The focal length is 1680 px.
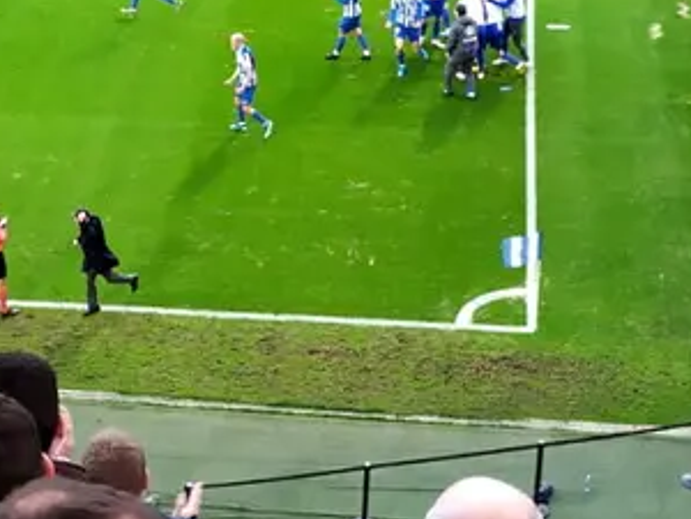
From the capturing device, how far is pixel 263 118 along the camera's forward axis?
19.3 m

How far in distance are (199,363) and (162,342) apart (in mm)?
497

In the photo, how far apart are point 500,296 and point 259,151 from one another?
3.64 metres

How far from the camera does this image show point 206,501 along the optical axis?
13.4 meters

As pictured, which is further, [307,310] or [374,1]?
[374,1]

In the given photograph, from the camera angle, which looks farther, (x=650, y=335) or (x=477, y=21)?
(x=477, y=21)

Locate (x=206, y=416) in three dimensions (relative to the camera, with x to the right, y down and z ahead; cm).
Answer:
(-120, 136, 1449)

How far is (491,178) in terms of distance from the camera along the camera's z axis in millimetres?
18462

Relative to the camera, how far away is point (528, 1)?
2241cm

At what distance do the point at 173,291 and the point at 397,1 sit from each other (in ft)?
18.2

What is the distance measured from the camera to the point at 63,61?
20.5 m

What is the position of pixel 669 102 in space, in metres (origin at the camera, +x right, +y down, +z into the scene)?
(3.68, -1.81, 20.15)

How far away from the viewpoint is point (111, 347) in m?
15.4

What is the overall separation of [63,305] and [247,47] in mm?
5093

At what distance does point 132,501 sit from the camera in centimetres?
367

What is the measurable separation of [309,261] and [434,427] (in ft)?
10.2

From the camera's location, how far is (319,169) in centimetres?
1849

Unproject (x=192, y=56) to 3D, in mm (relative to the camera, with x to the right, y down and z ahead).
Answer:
(-1881, -2495, 20626)

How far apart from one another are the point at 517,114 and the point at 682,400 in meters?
5.76

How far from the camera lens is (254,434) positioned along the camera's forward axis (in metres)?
14.2
